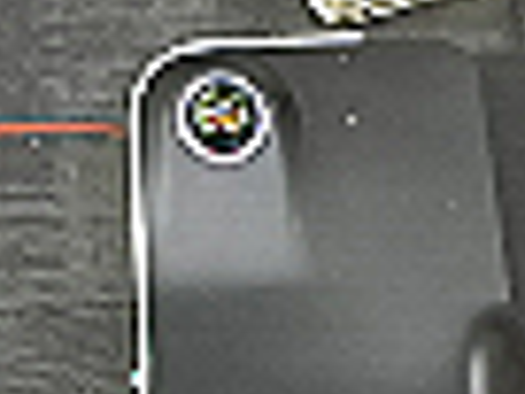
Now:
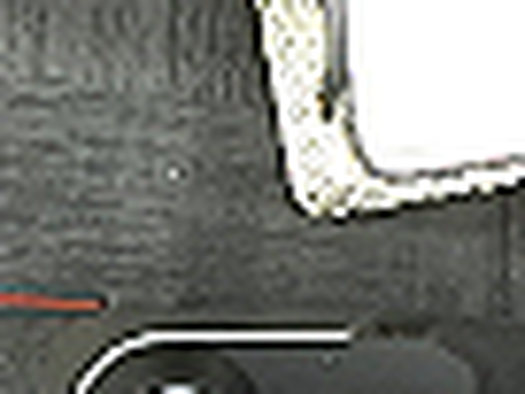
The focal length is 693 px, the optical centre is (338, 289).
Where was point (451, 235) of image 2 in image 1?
[466, 32]
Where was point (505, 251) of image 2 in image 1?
[521, 42]
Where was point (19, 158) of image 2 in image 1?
[62, 1]
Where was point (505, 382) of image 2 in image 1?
[513, 92]
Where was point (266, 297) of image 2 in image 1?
hidden
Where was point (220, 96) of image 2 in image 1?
out of view
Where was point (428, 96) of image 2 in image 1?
out of view
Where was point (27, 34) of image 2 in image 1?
out of view
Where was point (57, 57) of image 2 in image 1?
out of view
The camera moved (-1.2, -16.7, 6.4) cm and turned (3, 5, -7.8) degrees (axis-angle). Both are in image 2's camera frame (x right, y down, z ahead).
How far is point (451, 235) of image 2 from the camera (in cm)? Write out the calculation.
Match in image 1: (466, 32)
Lens distortion: small
Corrected for the turn = (466, 32) rotated by (-3, -5, 7.8) degrees = (433, 91)
Disparity in y = 91 - 235 = -144 px
Pixels from centre = 91 - 289 = -198 px
Depth = (focal length * move down - pixels from centre * move ahead) / disparity = (693 * (-16.7) - (-198) * 6.4) / (-144) = (-11573.1 - (-1267.2)) / (-144) = -10305.9 / (-144) = 71.6 cm
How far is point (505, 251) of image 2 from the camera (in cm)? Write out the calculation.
Match in image 1: (521, 42)
Lens distortion: small
Corrected for the turn = (521, 42) rotated by (-3, -5, 7.8) degrees = (483, 109)
Disparity in y = 109 - 251 = -142 px
Pixels from centre = 109 - 289 = -180 px
Depth = (focal length * move down - pixels from centre * move ahead) / disparity = (693 * (-16.7) - (-180) * 6.4) / (-142) = (-11573.1 - (-1152)) / (-142) = -10421.1 / (-142) = 73.4 cm
